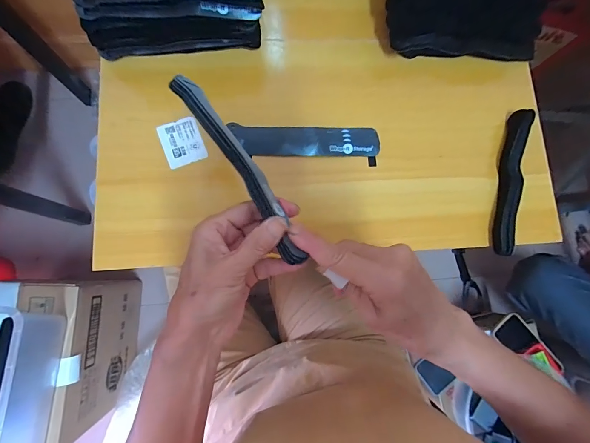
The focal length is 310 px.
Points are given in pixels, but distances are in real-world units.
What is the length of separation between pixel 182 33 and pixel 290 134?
184 millimetres

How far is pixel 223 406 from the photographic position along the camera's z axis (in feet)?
1.251

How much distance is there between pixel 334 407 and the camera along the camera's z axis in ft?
0.935

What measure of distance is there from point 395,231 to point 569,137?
0.887 meters

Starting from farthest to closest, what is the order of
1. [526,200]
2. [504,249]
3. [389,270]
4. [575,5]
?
[575,5], [526,200], [504,249], [389,270]

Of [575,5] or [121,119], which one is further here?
[575,5]

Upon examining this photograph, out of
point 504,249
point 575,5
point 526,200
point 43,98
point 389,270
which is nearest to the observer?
point 389,270

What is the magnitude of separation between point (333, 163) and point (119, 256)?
28.6 cm

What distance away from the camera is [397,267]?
0.213 metres

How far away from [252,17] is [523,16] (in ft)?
1.129

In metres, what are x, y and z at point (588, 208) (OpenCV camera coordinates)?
(0.884, -0.040, 0.940)

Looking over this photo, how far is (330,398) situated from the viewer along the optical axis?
0.995 feet

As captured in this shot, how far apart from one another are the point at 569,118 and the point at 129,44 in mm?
1121

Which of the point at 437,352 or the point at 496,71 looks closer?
the point at 437,352

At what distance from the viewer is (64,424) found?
532mm

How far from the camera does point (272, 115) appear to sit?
0.417 metres

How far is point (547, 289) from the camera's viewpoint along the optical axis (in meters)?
0.646

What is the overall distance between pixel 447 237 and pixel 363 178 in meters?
0.135

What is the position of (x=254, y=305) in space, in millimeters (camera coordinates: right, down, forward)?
(-82, 170, 630)

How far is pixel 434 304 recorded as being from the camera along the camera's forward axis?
21.9 cm

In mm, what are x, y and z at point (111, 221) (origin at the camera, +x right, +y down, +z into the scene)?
(-217, 0, 371)

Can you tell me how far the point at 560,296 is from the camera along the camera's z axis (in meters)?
0.639

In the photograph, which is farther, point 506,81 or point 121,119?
point 506,81
